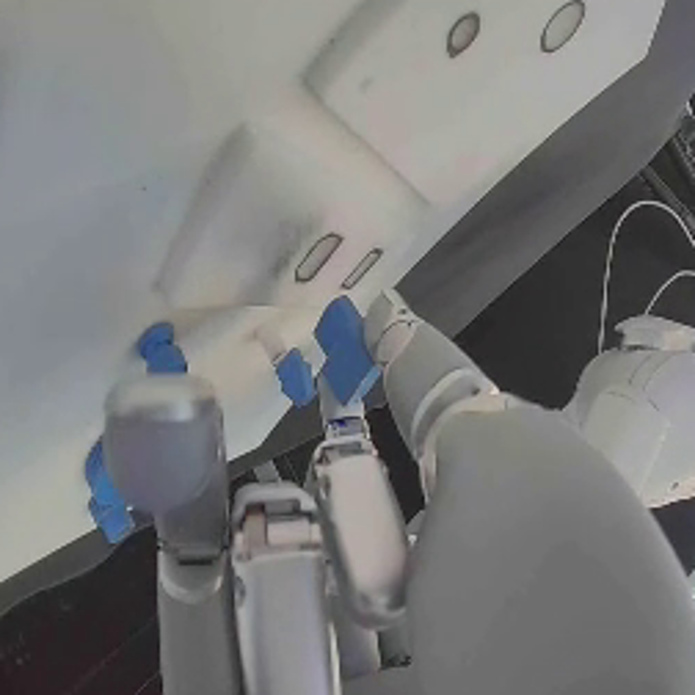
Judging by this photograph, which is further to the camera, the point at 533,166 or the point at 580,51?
the point at 533,166

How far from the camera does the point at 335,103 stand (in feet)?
0.319

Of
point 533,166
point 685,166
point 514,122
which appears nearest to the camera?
point 514,122

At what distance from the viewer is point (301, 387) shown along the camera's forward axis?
0.692ft

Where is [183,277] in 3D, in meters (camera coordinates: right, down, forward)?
(-0.051, -0.018, 0.113)

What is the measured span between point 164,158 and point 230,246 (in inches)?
1.47

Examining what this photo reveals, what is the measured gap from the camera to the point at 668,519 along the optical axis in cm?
86.2

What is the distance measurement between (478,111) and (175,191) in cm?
11.2

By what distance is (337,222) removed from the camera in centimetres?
14.7

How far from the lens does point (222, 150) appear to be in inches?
3.63

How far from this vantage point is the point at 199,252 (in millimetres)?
111

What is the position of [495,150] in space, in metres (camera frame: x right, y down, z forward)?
(0.069, -0.083, 0.173)

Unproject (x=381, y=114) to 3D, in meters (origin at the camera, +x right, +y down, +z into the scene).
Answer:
(0.008, -0.058, 0.111)

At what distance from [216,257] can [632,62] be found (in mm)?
236

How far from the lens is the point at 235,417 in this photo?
0.242 meters

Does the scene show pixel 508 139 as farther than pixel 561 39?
Yes

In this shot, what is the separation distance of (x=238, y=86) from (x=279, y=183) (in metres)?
0.033

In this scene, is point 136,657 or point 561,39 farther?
point 136,657

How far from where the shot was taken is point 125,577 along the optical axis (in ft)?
2.015

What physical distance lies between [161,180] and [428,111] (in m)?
0.085

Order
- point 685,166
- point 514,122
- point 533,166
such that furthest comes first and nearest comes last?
point 685,166, point 533,166, point 514,122

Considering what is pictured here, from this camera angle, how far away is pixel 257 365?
0.704 feet

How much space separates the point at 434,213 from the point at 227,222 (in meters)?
0.124
